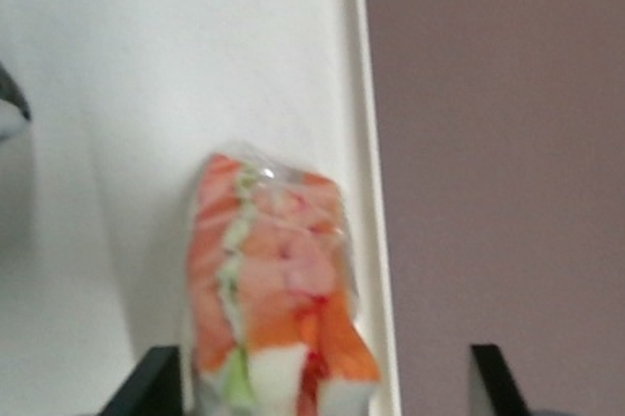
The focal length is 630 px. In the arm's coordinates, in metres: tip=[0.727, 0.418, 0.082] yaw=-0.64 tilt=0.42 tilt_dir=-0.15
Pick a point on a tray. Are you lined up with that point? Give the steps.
Tray: pixel (169, 4)
Spot straight below the gripper: (329, 362)
Offset right in the image ~ -0.033 m
Offset up in the image ~ 0.113 m
Image right, in the arm's axes = (cos(yaw), sin(yaw)) = (cos(-0.64), sin(-0.64)) = (0.802, -0.597)
Image up, in the arm's axes = (-sin(yaw), cos(yaw)) = (0.597, 0.802)
Move = offset right * image right + offset up * image up = -0.033 * (0.802, -0.597) + 0.113 * (0.597, 0.802) = (0.041, 0.110) m
Target = tip + move = (0.727, 0.418) + (0.041, 0.110) = (0.768, 0.528) m
Length of the move = sqrt(0.041**2 + 0.110**2) = 0.117 m
Lined up (within 0.02 m)? 0.117 >= 0.02, so no
